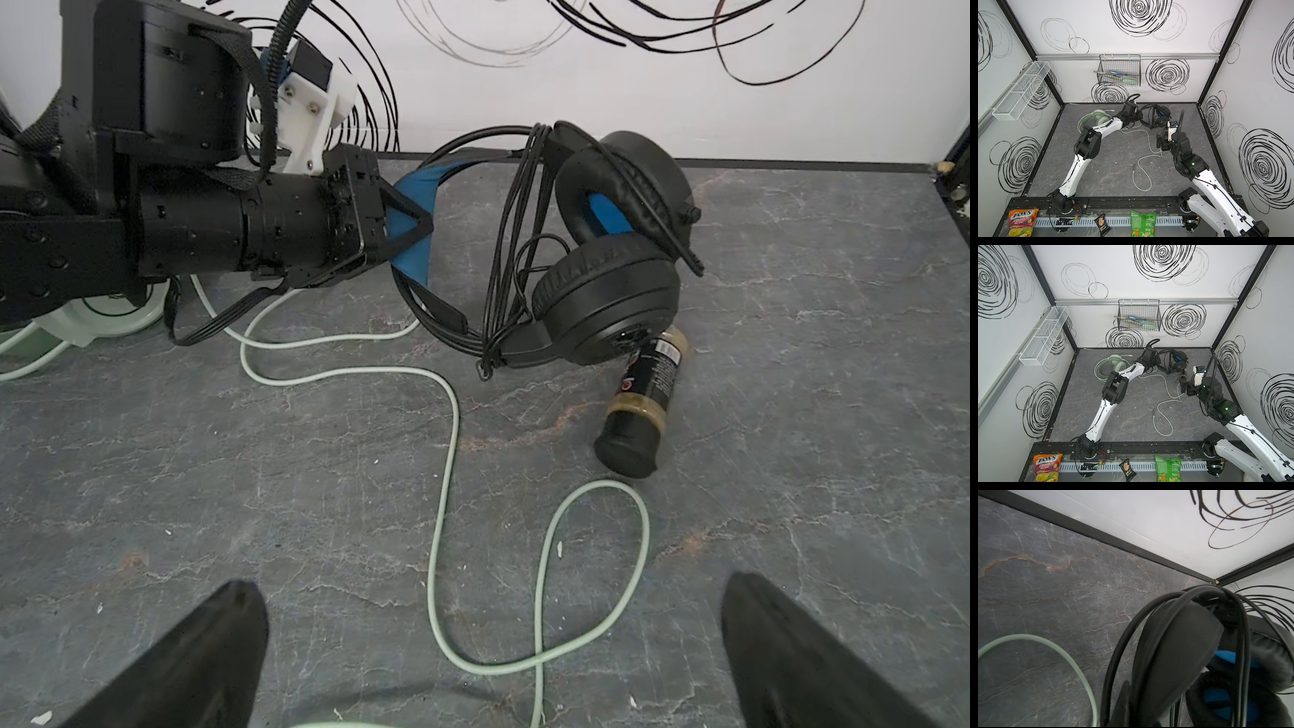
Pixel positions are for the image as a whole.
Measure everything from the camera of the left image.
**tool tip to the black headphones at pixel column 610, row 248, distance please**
about 221 mm

